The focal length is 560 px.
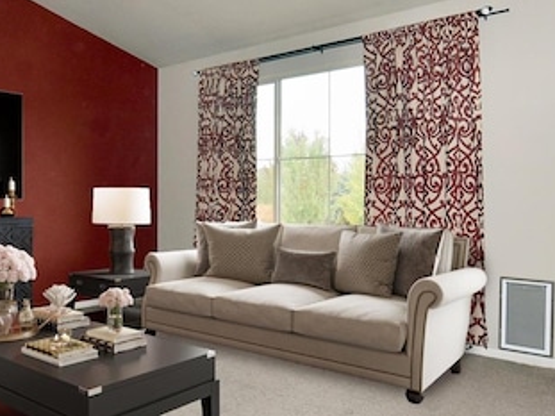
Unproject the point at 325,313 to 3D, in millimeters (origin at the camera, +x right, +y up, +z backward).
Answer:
(278, -631, -3398)

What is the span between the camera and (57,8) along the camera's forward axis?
524 centimetres

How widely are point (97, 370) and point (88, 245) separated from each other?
12.2 ft

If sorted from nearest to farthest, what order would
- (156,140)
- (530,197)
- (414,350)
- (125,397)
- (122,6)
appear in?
(125,397) → (414,350) → (530,197) → (122,6) → (156,140)

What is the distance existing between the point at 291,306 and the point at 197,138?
2889 millimetres

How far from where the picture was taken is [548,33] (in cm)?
393

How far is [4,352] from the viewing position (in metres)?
2.34

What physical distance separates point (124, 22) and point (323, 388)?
3896mm

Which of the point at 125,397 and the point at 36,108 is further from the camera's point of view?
the point at 36,108

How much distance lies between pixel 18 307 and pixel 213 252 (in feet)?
6.59

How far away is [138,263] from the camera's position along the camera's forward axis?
6.20 m

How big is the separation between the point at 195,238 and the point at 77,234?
47.0 inches

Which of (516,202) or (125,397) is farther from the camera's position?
(516,202)

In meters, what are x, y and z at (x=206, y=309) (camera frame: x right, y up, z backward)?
(-0.52, -0.73, -3.99)

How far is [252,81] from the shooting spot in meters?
5.40

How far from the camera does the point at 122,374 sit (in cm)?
214

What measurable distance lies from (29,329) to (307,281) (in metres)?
2.03

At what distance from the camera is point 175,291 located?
13.7ft

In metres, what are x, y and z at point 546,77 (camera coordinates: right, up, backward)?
(1.79, 0.87, -3.94)

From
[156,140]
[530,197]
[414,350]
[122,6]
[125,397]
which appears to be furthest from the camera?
[156,140]

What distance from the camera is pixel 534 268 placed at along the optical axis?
13.1 ft

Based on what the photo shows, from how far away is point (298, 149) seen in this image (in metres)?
5.28
